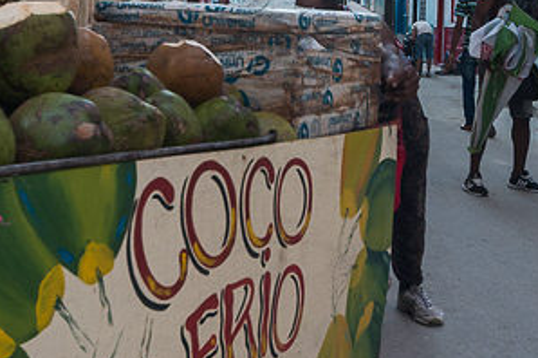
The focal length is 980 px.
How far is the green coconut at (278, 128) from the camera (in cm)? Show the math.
Edge pixels: (258, 128), (294, 128)
Real size: about 9.1 cm
Size in the image = 294 - 258 = 36 px
Distance = focal length * real size / size in the image = 980 * 9.1 / 36 = 247.7 cm
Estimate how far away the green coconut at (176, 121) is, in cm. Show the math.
Edge pixels: (163, 88), (187, 145)
Real size: about 13.4 cm
Size in the image = sqrt((187 - 163)^2 + (145 - 88)^2) = 62 px
Distance = focal length * real size / size in the image = 980 * 13.4 / 62 = 211.8 cm
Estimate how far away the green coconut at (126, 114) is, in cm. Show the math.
Edge pixels: (85, 94), (162, 146)
Real size: about 18.3 cm
Size in the image = sqrt((162 - 85)^2 + (146 - 94)^2) = 93 px
Distance = focal length * real size / size in the image = 980 * 18.3 / 93 = 192.8 cm
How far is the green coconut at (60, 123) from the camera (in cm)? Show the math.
Edge pixels: (12, 127), (106, 127)
Real size: about 17.1 cm
Size in the image = 106 - 12 = 94 px
Distance = focal length * real size / size in the image = 980 * 17.1 / 94 = 178.3 cm
